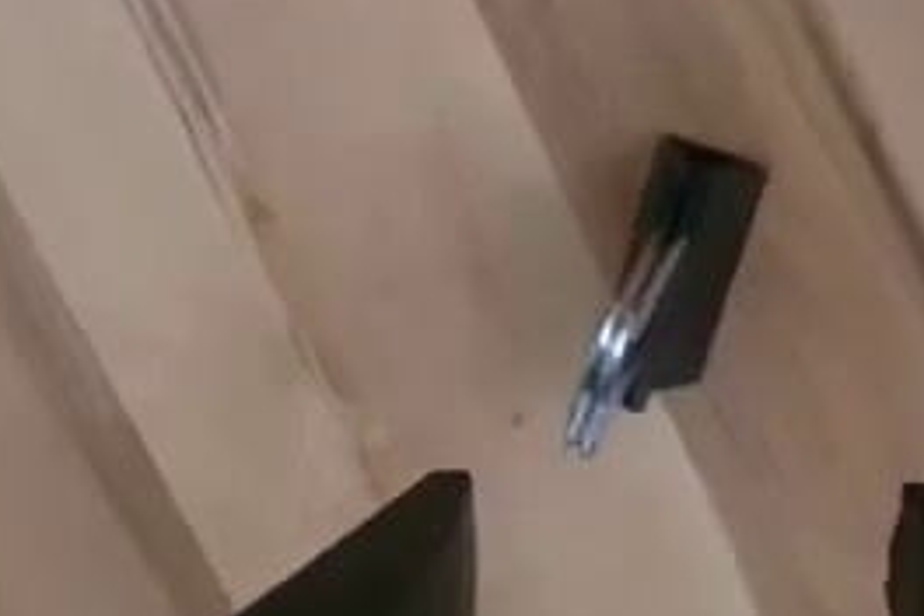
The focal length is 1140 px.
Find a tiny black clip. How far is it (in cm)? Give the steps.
Position in the image: (673, 264)
Edge pixels: (628, 412), (716, 147)
Size in pixels = sqrt((716 - 628)**2 + (412 - 147)**2) = 279 px
Physical size ~ 3.9 cm
Distance from the camera = focal length * physical size / size in pixels = 1140 * 3.9 / 279 = 15.9 cm
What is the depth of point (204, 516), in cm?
19.3
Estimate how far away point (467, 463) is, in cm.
17.5
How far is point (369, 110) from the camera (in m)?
0.163
